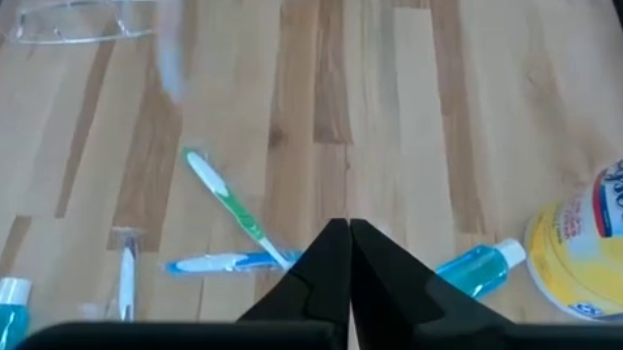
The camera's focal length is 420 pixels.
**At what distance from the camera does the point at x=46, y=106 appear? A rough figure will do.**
0.42 meters

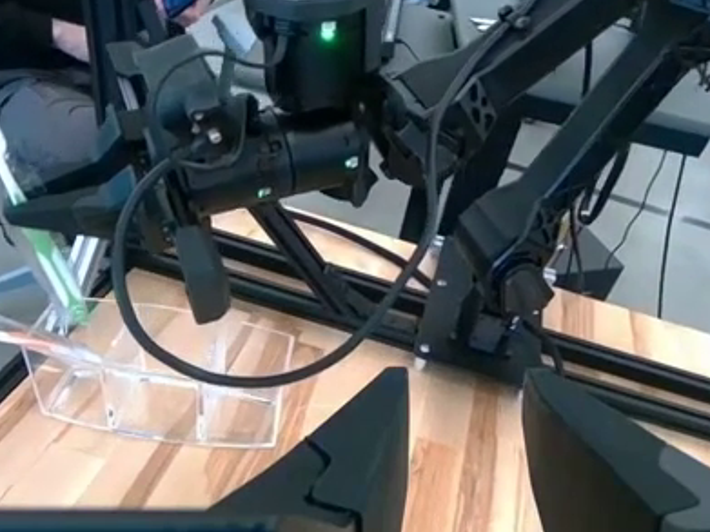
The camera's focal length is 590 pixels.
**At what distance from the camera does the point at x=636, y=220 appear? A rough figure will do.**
2.71 meters

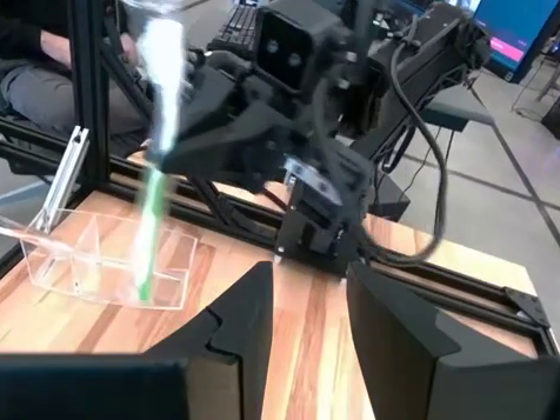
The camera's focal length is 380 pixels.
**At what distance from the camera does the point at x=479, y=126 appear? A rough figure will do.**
3.94 meters

